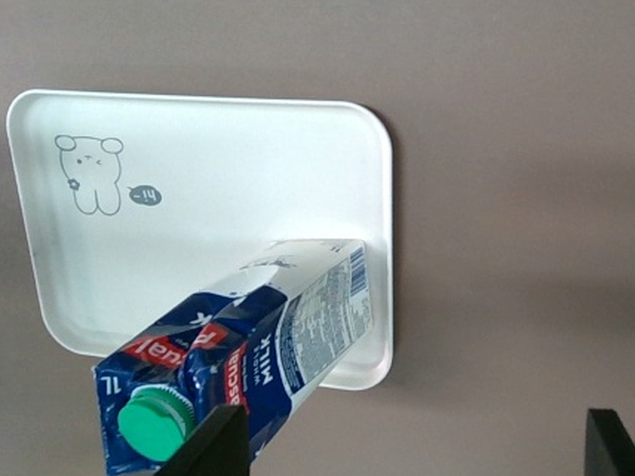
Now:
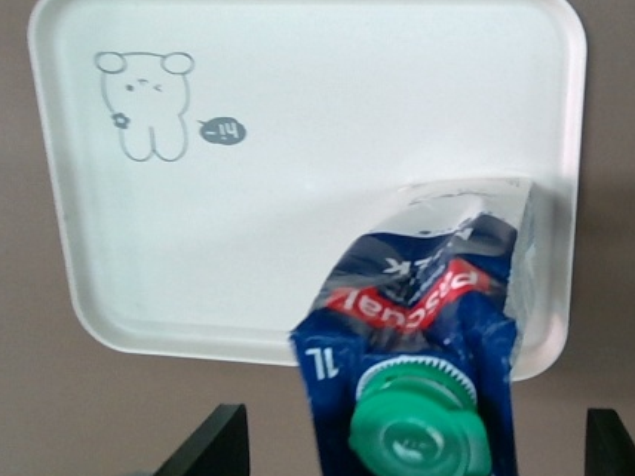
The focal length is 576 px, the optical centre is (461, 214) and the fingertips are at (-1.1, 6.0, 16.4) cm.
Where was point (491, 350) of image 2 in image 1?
[198, 385]
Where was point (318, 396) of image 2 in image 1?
[105, 404]
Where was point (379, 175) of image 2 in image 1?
[256, 233]
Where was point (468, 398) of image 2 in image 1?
[186, 410]
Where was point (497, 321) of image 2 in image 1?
[201, 366]
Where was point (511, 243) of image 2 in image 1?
[268, 308]
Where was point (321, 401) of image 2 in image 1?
[107, 407]
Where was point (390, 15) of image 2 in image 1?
[258, 119]
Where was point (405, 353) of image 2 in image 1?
[154, 382]
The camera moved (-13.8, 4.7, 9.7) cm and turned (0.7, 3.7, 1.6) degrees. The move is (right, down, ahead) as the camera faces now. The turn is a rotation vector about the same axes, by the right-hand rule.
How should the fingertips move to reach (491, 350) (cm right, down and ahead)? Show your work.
Same point in image 1: (198, 385)
Lens distortion: small
Corrected for the turn = (198, 385) rotated by (-0.7, -3.7, -1.6) degrees = (156, 406)
Shift in x = 156 - 491 = -335 px
Pixels from centre = 156 - 461 = -305 px
Depth = (focal length · move right - pixels from centre · move ahead) / shift = (576 · (-13.8) - (-305) · 9.7) / (-335) = (-7948.8 - (-2958.5)) / (-335) = -4990.3 / (-335) = 14.9 cm
Right of the camera = (x - centre x) · depth / focal length = (491 - 461) · 14.9 / 576 = 0.8 cm
Down from the camera = (y - centre y) · depth / focal length = (350 - 214) · 14.9 / 576 = 3.5 cm
From the fingertips = (right, down, depth) - fingertips = (0.8, 3.5, 14.9) - (-1.1, 6.0, 16.4) = (1.9, -2.5, -1.5) cm
Between the fingers? no
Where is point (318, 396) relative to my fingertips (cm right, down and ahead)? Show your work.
Same point in image 1: (105, 404)
Lens distortion: small
Corrected for the turn = (105, 404) rotated by (-0.7, -3.7, -1.6) degrees = (56, 431)
Shift in x = 56 - 318 = -262 px
Pixels from centre = 56 - 461 = -405 px
Depth = (focal length · move right - pixels from centre · move ahead) / shift = (576 · (-13.8) - (-405) · 9.7) / (-262) = (-7948.8 - (-3928.5)) / (-262) = -4020.3 / (-262) = 15.3 cm
Right of the camera = (x - centre x) · depth / focal length = (318 - 461) · 15.3 / 576 = -3.8 cm
Down from the camera = (y - centre y) · depth / focal length = (396 - 214) · 15.3 / 576 = 4.8 cm
From the fingertips = (right, down, depth) - fingertips = (-3.8, 4.8, 15.3) - (-1.1, 6.0, 16.4) = (-2.7, -1.2, -1.1) cm
Between the fingers? maybe
